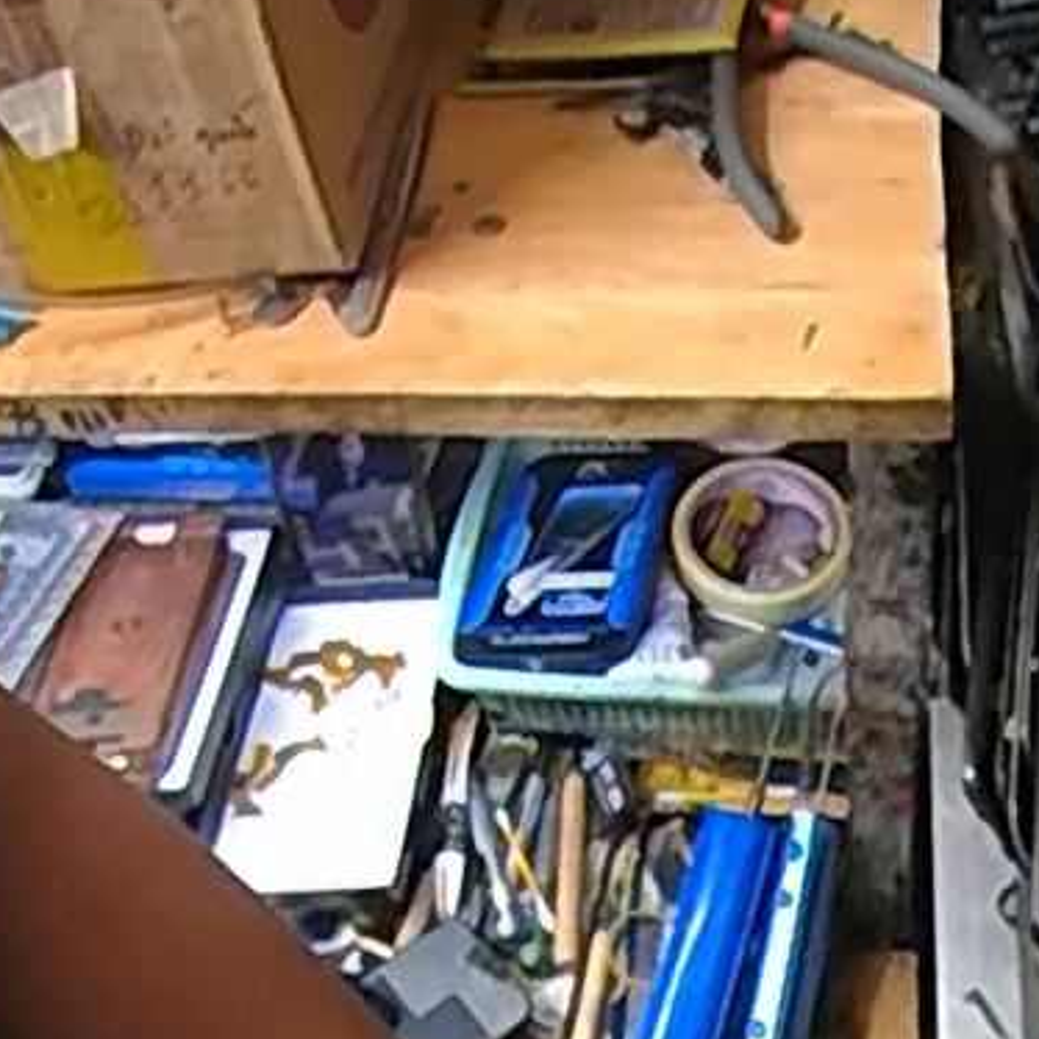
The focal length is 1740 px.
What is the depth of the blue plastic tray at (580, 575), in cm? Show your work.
Edge pixels: (458, 661), (677, 460)
True span ≈ 15.8 cm
Span in the image = √((677 − 458)² + (661 − 460)²) = 297 px
Distance from the camera = focal length × true span / span in the image = 1740 × 15.8 / 297 = 92.6 cm
